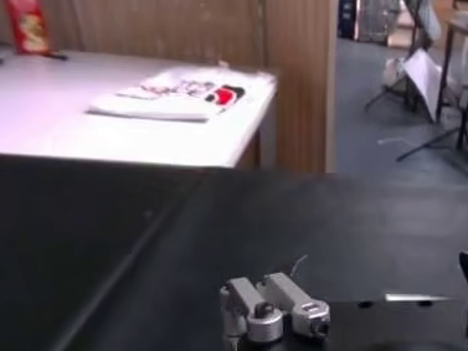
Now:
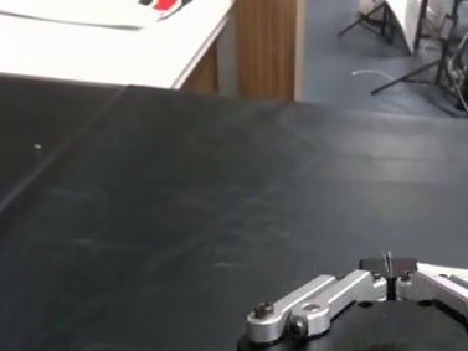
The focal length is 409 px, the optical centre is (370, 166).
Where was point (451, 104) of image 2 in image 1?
out of view
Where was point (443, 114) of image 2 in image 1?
[465, 178]
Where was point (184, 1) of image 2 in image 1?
[238, 96]
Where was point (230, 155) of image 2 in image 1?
[280, 217]
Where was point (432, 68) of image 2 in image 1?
[453, 135]
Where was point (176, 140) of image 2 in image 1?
[241, 207]
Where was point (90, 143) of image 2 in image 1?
[181, 210]
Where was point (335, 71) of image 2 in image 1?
[363, 140]
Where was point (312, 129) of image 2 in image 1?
[341, 196]
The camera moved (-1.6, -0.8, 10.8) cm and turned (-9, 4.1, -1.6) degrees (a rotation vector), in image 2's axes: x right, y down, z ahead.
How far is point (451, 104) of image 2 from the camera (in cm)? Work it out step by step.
Match in image 1: out of view, so can't triangulate
Depth by eye ≈ 237.6 cm
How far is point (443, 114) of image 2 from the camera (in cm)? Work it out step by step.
Match in image 1: (465, 178)
Lens distortion: small
Without the rotation = (465, 178) rotated by (9, -4.1, 1.6) degrees = (436, 116)
Disparity in x = 436 - 443 = -7 px, too small to triangulate
Depth by eye ≈ 225.3 cm
